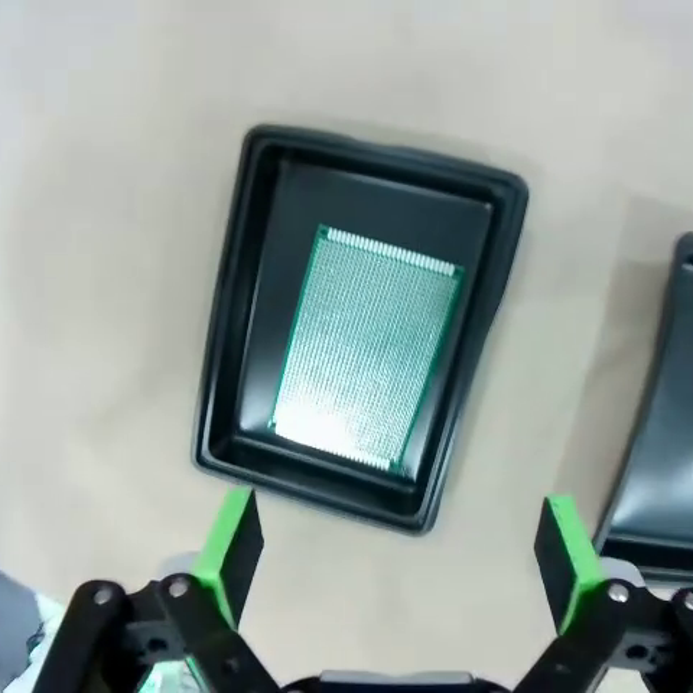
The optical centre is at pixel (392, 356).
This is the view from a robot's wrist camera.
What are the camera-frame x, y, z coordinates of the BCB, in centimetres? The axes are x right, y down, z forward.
(-1.4, -0.5, 27.7)
